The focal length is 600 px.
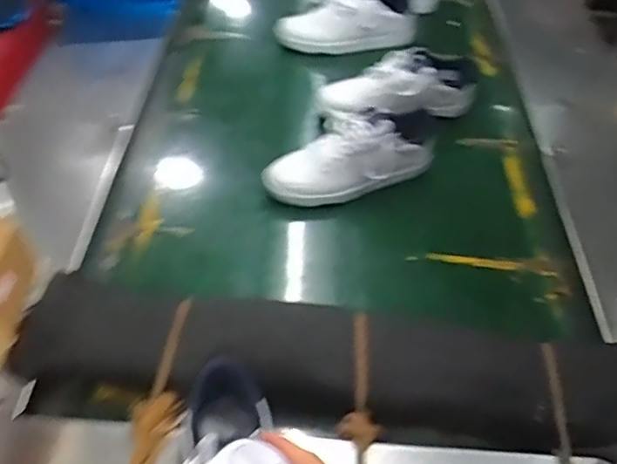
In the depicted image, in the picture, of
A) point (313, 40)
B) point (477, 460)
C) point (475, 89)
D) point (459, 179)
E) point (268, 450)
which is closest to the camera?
point (268, 450)

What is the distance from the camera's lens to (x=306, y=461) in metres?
0.447

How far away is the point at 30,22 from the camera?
128.3 cm

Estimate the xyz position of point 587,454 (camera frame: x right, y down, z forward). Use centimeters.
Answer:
(34.0, 27.1, 73.4)

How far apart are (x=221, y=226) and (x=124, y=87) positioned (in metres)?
0.327

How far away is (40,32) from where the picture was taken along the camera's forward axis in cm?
132.2

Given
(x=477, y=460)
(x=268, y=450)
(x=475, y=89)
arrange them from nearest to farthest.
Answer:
(x=268, y=450) < (x=477, y=460) < (x=475, y=89)

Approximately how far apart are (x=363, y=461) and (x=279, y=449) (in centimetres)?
29.5

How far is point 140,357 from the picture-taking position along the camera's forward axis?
82.5 cm

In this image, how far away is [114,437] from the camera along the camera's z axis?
726 millimetres

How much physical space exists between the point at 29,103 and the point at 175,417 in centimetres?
65.0

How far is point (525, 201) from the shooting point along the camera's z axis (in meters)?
1.055

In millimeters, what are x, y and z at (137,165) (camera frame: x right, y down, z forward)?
(-305, -119, 1075)

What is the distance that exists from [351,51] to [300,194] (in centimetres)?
45.0

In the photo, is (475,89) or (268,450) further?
(475,89)

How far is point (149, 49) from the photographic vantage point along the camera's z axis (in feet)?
3.901

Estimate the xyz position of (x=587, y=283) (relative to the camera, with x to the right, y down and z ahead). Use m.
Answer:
(0.419, 0.077, 0.905)

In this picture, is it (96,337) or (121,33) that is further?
(121,33)

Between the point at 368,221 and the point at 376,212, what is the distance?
0.073 ft

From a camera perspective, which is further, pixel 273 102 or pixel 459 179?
pixel 273 102

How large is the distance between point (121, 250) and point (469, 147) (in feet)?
2.068

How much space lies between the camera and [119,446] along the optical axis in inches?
28.44

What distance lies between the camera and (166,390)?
742mm
